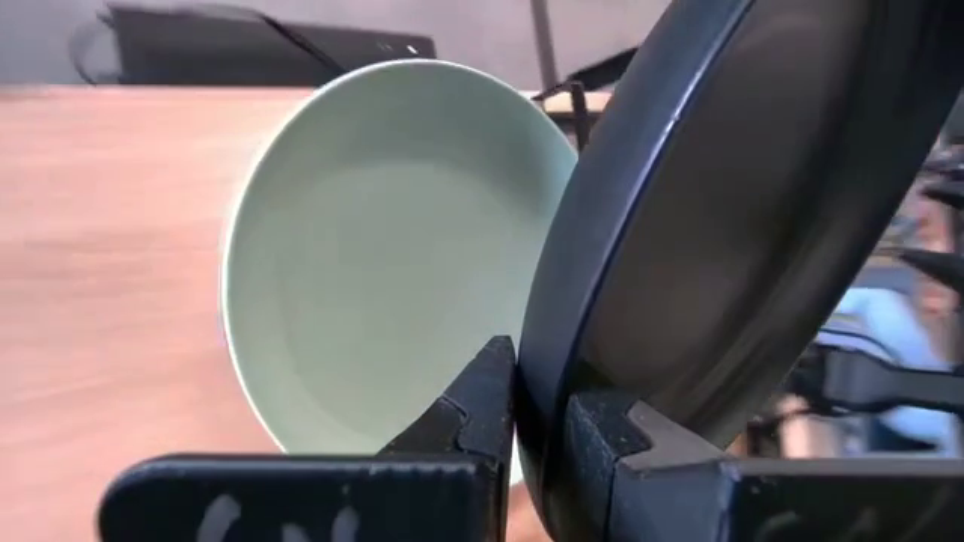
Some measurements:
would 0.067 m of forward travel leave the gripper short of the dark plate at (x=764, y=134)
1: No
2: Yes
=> 1
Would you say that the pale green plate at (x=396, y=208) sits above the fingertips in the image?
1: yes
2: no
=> 1
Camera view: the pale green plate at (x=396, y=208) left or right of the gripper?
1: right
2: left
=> 2
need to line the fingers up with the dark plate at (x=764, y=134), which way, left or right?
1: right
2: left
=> 1
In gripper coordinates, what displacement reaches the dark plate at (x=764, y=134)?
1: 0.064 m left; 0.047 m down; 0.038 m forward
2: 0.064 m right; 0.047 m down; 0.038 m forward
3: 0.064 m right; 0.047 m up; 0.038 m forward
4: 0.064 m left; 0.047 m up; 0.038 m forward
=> 3
